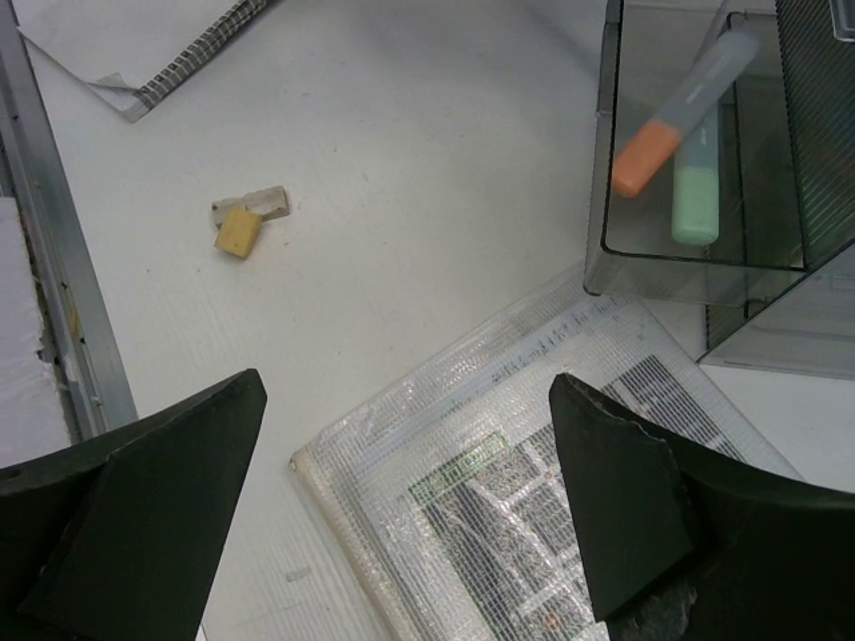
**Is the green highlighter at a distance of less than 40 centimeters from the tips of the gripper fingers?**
Yes

